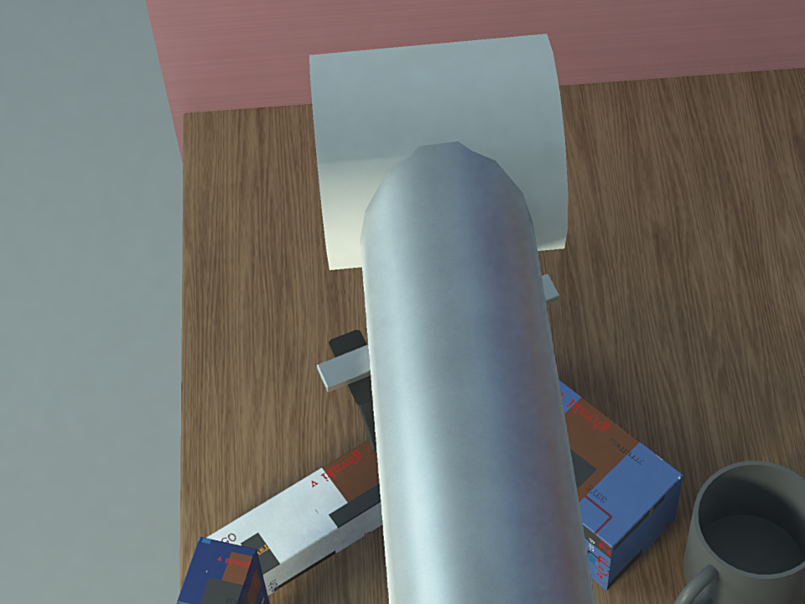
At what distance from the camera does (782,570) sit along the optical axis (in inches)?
49.78

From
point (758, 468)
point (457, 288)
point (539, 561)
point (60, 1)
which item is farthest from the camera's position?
point (60, 1)

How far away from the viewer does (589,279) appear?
4.631ft

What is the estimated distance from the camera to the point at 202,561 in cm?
107.6

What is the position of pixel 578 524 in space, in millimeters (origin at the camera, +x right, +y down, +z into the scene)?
(62, 78, 638)

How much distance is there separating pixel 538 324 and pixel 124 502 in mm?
1705

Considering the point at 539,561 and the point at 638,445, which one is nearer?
the point at 539,561

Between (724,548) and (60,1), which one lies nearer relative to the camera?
(724,548)

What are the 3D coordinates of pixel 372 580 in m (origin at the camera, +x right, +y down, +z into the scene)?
(-0.021, 0.196, 1.277)

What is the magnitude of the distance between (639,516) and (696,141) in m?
0.390

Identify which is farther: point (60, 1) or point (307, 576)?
point (60, 1)

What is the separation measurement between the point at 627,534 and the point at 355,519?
191 mm

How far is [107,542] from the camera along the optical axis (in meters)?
2.294

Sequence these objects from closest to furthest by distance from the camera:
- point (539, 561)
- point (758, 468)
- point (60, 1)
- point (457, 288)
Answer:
1. point (539, 561)
2. point (457, 288)
3. point (758, 468)
4. point (60, 1)

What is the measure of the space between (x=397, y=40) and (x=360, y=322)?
0.238m

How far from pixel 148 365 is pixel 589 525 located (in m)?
1.310

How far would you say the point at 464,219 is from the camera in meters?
0.703

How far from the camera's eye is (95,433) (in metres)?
2.383

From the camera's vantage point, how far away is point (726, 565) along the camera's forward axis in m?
1.187

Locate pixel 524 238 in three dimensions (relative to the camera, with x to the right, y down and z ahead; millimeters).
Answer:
(48, -25, 716)

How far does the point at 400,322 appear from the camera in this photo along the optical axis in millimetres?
681

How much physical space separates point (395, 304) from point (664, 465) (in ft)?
1.939

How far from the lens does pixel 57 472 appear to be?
7.718 ft
